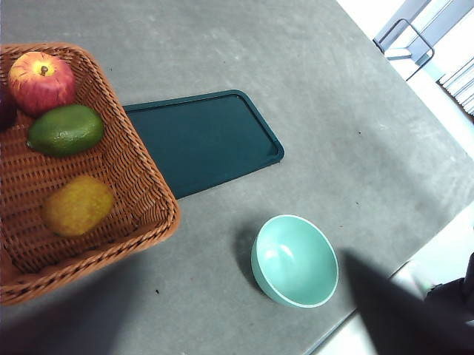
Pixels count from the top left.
am i left of the bowl at pixel (295, 269)
True or false?
=> true
What distance is the glossy green fruit at pixel (68, 129) from the camera at (cm)? No need to be exact. Just the number.
=> 38
Do you know how far the fingertips are from the red apple at pixel (40, 77) (cm)? No need to be exact. Just the number.
=> 37
Report the bowl at pixel (295, 269)'s offset above or below the gripper's aim line in the gripper's own frame. I need it in cm. No need to be exact.
=> down: 22
